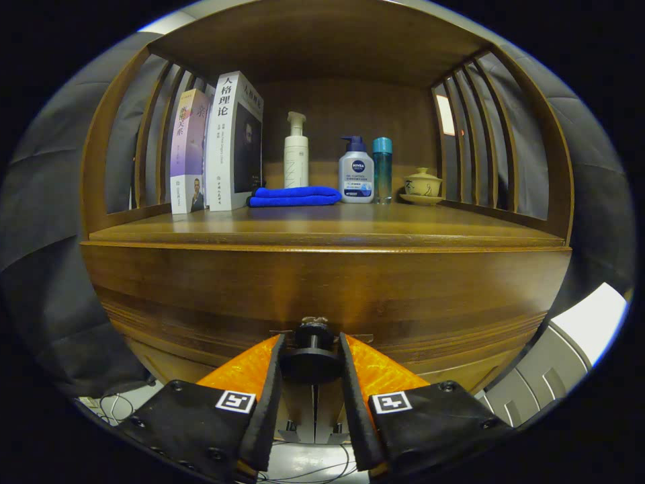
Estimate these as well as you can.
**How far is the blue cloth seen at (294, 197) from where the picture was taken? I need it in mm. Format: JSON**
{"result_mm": 313}

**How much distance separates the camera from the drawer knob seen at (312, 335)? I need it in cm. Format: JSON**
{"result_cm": 12.4}

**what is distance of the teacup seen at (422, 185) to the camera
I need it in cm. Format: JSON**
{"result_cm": 36.1}

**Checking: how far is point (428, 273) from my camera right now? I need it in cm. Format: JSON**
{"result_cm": 12.7}

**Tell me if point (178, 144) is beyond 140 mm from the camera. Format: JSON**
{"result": true}

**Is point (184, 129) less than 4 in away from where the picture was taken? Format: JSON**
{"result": false}

